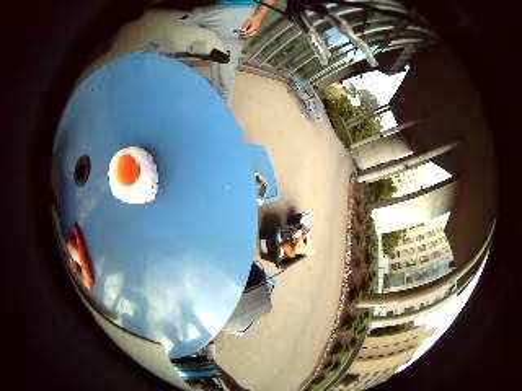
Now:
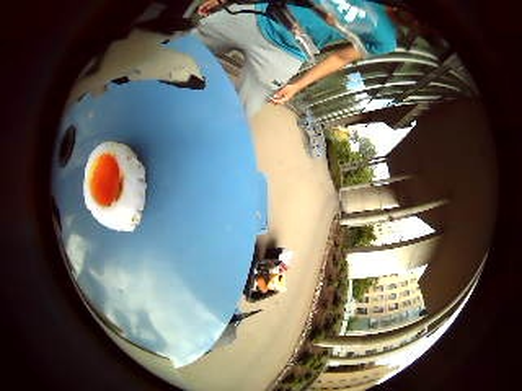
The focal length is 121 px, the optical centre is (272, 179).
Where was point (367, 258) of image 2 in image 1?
[391, 211]
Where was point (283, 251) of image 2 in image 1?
[303, 216]
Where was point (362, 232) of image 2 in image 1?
[382, 185]
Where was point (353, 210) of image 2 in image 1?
[368, 166]
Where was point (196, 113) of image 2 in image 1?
[178, 108]
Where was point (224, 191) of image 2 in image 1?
[217, 159]
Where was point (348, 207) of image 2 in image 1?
[362, 163]
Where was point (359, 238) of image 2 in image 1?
[380, 192]
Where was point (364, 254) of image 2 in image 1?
[387, 208]
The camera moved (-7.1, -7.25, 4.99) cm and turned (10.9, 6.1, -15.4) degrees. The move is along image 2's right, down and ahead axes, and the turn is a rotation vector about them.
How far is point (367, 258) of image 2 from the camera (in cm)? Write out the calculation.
Match in image 1: (391, 211)
Lens distortion: too large to triangulate
Estimated depth ≈ 364.4 cm
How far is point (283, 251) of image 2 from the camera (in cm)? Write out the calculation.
Match in image 1: (303, 216)
Lens distortion: too large to triangulate
Estimated depth ≈ 135.1 cm
